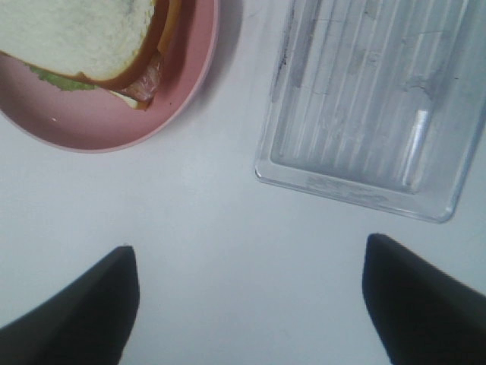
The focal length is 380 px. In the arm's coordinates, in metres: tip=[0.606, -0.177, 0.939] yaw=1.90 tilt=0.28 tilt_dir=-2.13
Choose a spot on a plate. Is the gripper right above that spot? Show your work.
Plate: at (92, 121)
Spot straight below the gripper: (280, 175)
Gap right in the picture ≈ -0.151 m
Gap up in the picture ≈ 0.040 m
Picture right, in the arm's axes = (cos(yaw), sin(yaw)) = (cos(1.90), sin(1.90)) = (-0.323, 0.946)
Picture up, in the arm's axes = (-sin(yaw), cos(yaw)) = (-0.946, -0.323)
Move = gap right × picture right + gap up × picture up = -0.151 × (-0.323, 0.946) + 0.040 × (-0.946, -0.323) = (0.011, -0.156) m
Target = tip + move = (0.606, -0.177) + (0.011, -0.156) = (0.617, -0.333) m
Distance to move = √(0.011² + (-0.156)²) = 0.156 m
Lined up (within 0.02 m)? 0.156 ≥ 0.02, so no
